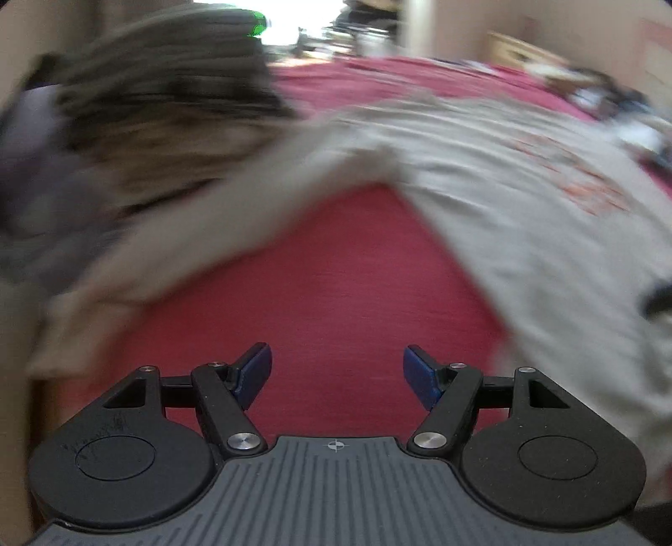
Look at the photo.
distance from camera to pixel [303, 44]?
1.762 m
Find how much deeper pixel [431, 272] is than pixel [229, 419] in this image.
0.167 m
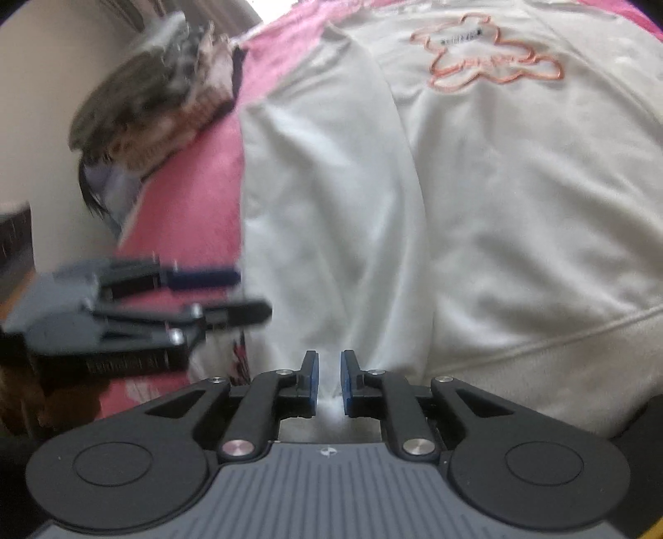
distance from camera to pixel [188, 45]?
0.357 m
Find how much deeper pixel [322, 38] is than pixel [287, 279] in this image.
0.161 m
